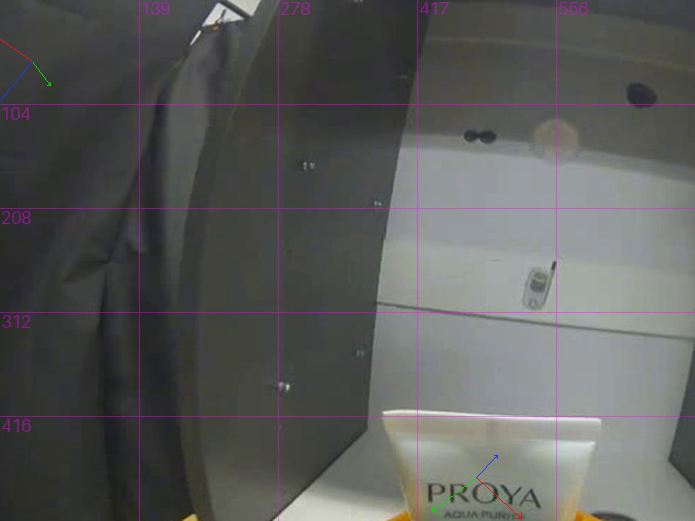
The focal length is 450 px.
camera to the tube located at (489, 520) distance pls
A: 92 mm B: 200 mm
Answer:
A
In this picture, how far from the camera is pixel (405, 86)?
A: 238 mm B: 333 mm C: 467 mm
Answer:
C
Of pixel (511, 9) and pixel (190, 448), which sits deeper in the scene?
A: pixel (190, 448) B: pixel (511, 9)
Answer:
B
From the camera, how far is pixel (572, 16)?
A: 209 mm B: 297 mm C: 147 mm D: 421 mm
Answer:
D
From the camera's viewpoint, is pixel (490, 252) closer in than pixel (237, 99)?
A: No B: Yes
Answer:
A
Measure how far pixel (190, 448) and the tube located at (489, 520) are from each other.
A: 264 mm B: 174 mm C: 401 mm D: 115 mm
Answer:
B
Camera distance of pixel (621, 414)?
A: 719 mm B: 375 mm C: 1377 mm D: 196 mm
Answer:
B
